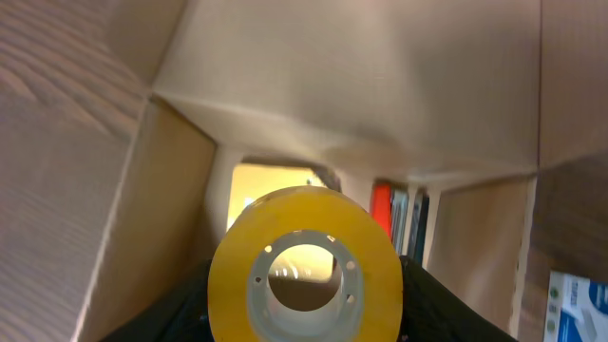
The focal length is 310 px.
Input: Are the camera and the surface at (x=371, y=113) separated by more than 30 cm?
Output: No.
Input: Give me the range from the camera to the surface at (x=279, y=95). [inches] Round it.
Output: Depth: 6 in.
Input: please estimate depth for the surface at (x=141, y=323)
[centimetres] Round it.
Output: 6 cm.
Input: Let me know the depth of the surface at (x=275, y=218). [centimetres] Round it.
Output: 8 cm, roughly.
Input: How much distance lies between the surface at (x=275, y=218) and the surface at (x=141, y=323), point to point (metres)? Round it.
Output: Looks like 0.04 m.
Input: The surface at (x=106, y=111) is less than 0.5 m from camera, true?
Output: Yes.
